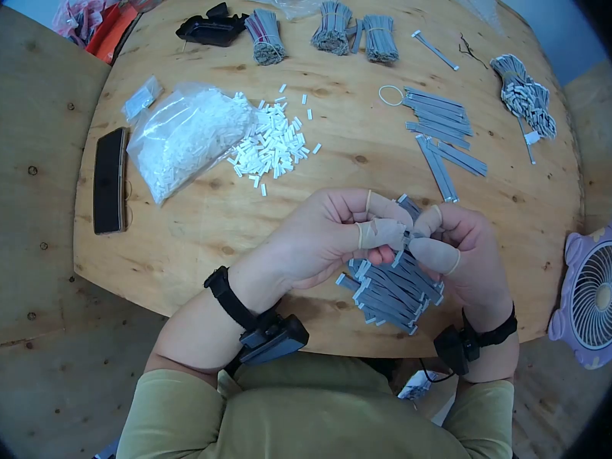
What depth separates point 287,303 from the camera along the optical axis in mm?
261

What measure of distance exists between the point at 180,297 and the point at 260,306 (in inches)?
5.53

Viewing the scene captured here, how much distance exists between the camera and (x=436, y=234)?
189 millimetres

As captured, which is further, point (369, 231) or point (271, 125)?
point (271, 125)

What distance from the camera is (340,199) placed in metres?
0.19

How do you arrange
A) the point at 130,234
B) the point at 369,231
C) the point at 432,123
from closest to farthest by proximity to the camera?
the point at 369,231 < the point at 432,123 < the point at 130,234

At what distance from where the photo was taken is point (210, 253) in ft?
0.87

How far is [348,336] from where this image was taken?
0.26 metres

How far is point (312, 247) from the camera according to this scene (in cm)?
17.3

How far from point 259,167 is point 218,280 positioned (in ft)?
0.43

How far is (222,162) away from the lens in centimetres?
25.7

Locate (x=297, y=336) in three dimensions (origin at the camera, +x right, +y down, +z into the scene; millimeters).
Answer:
(-6, 95, 193)

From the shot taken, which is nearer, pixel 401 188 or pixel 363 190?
pixel 363 190

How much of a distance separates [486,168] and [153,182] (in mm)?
431

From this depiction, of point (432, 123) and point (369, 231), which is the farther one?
point (432, 123)

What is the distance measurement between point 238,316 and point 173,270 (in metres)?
0.13

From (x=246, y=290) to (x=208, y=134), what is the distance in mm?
167

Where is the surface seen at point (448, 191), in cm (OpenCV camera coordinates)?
(17.6, -4.5, 24.7)

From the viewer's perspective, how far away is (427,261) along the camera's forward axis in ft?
0.52

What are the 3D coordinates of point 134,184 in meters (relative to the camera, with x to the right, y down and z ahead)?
(-0.245, -0.064, 0.267)

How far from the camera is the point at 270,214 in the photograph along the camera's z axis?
0.26 m

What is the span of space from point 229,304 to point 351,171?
18.9 centimetres

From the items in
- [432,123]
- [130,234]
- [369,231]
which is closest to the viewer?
[369,231]
